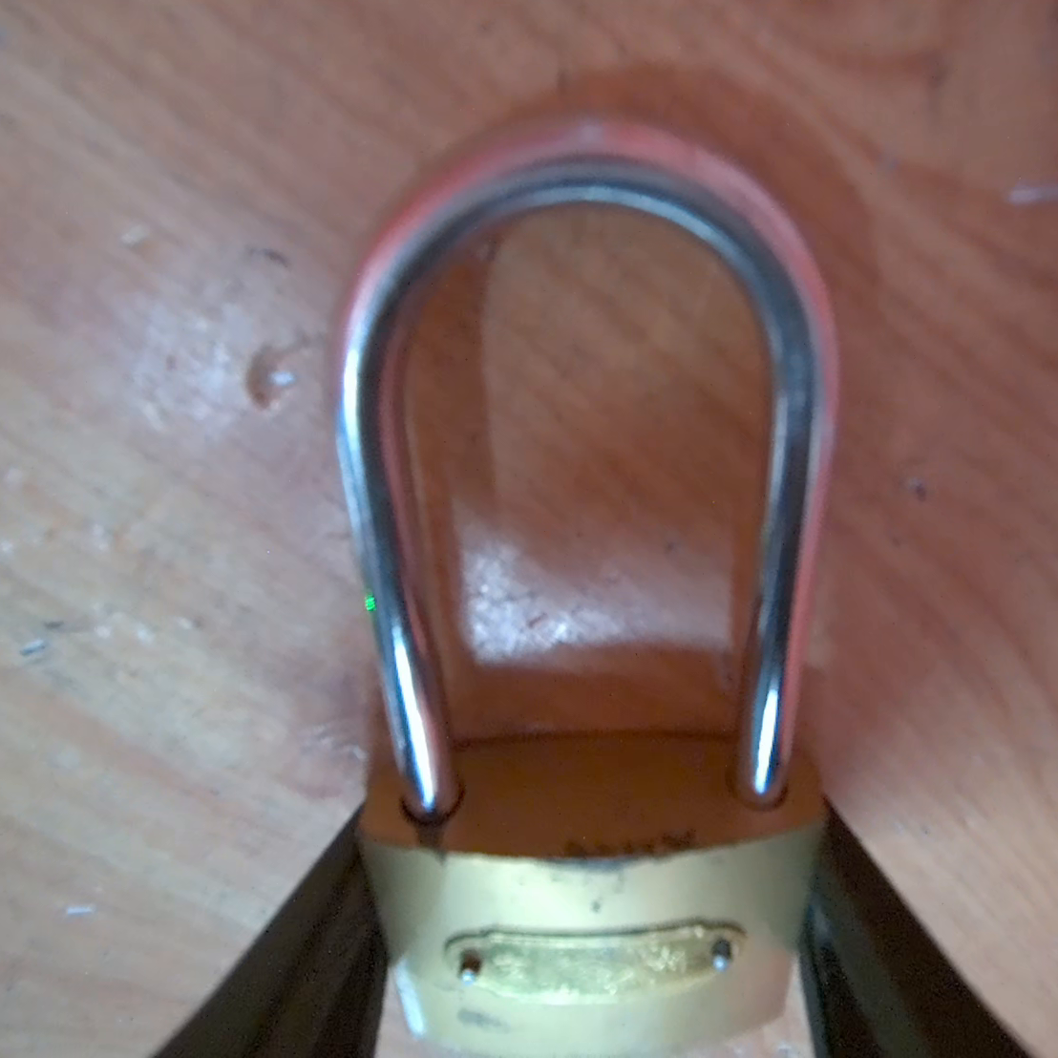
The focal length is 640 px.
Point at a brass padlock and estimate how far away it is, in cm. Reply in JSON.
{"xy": [587, 873], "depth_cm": 7.2}
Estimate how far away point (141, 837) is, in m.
0.097
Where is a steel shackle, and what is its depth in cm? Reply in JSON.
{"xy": [575, 160], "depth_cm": 5.5}
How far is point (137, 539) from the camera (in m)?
0.074
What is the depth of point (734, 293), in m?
0.063
